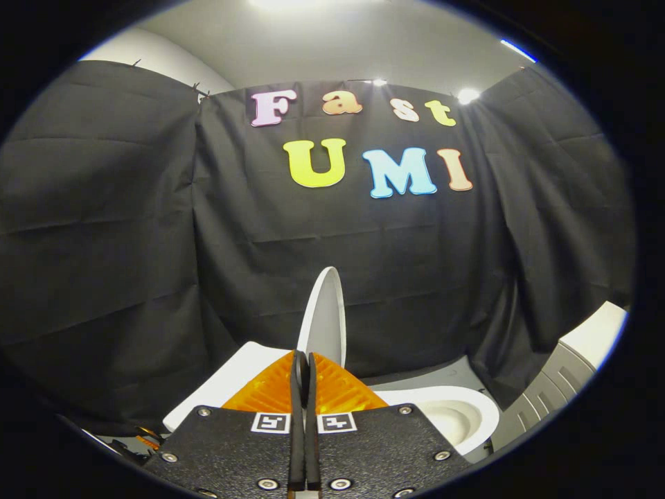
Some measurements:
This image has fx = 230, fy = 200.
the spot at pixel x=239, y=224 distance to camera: 971 mm
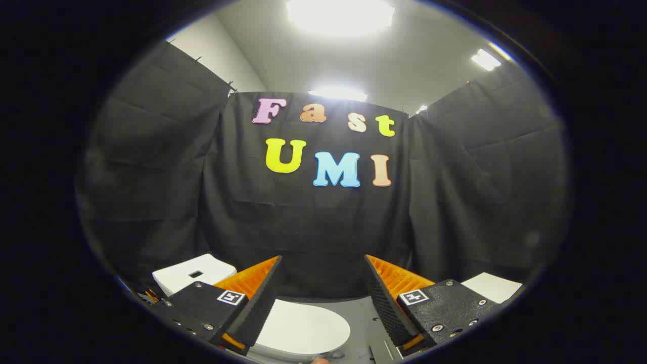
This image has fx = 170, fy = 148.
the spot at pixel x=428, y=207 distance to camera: 1016 mm
